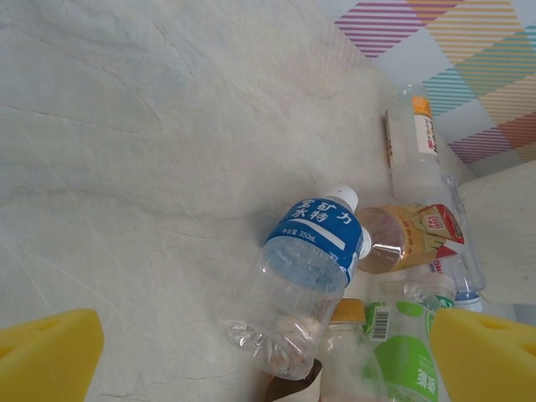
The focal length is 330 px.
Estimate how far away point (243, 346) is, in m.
0.216
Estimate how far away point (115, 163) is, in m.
0.204
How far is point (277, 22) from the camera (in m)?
0.356
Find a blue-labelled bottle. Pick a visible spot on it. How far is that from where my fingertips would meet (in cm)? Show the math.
Where the fingertips would meet: at (266, 326), depth: about 9.3 cm
Blue-labelled bottle: at (281, 305), depth: about 20.2 cm
Forward = object depth - fingertip depth = 20.2 - 9.3 = 10.9 cm
Right of the fingertips: about 1.1 cm
Down from the fingertips: about 2.8 cm
Distance = sqrt(forward^2 + right^2 + down^2) = sqrt(10.9^2 + 1.1^2 + 2.8^2) = 11.3 cm
